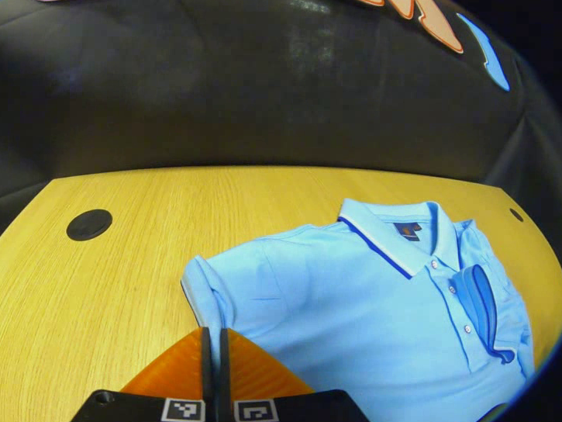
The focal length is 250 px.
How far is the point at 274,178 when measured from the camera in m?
0.322

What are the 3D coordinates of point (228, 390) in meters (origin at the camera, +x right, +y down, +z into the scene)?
(-0.015, 0.077, 0.069)

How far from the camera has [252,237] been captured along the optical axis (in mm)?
218

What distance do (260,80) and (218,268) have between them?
0.250m

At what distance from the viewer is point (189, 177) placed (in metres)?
0.301

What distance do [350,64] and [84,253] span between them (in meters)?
0.396

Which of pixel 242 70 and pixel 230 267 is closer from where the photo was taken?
pixel 230 267

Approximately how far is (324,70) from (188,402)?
1.193ft

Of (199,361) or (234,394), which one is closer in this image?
(234,394)

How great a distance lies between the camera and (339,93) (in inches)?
11.73

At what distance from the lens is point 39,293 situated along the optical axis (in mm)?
115

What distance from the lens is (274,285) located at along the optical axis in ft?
0.556

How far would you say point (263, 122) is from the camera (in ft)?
1.005

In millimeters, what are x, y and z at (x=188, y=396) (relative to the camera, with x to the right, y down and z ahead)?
(-28, 77, 61)

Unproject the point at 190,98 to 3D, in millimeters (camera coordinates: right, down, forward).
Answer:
(-99, -159, 259)

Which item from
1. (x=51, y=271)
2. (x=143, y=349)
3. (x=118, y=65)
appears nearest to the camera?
(x=143, y=349)

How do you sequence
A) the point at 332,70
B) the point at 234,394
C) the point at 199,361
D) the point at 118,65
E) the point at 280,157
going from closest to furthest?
1. the point at 234,394
2. the point at 199,361
3. the point at 118,65
4. the point at 332,70
5. the point at 280,157

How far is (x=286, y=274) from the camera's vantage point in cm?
17.8

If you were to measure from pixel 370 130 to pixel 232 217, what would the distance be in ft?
0.858

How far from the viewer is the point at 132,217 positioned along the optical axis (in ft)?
0.711

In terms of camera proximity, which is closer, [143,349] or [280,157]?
[143,349]

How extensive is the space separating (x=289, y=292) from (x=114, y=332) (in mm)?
125

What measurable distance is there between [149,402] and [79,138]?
351mm
